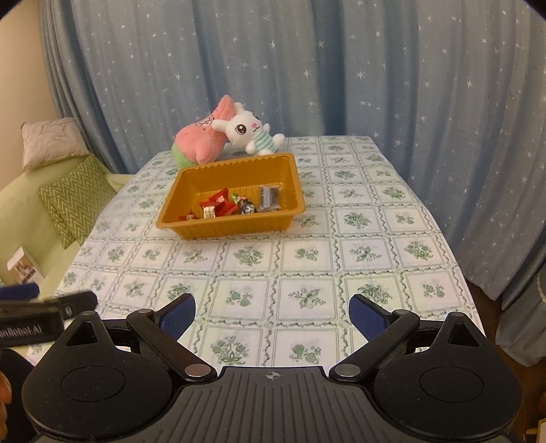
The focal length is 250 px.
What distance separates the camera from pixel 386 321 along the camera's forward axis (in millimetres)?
90

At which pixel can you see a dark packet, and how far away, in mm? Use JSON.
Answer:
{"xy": [270, 198], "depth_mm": 522}

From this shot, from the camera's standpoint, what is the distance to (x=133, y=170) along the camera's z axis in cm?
136.7

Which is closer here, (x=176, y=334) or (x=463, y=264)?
(x=176, y=334)

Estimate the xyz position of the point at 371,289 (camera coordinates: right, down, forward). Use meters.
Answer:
(0.149, 0.082, 0.362)

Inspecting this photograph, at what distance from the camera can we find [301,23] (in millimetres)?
566

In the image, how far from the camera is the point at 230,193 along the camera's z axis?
59.2 centimetres

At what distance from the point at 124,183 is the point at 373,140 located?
1254 millimetres

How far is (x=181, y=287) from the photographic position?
1.332 ft

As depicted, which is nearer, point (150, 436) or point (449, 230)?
point (150, 436)

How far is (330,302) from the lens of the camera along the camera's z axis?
356 millimetres

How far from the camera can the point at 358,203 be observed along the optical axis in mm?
514

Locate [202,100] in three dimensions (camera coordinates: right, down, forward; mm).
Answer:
(-297, -574, 947)

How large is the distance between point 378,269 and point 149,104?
1184mm

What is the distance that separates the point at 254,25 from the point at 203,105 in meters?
0.42

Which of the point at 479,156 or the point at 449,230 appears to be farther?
the point at 449,230

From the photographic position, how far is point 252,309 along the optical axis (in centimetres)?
36.3

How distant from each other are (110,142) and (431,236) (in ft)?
5.36

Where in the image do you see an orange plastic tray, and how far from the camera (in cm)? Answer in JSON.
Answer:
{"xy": [293, 184], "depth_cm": 48.6}
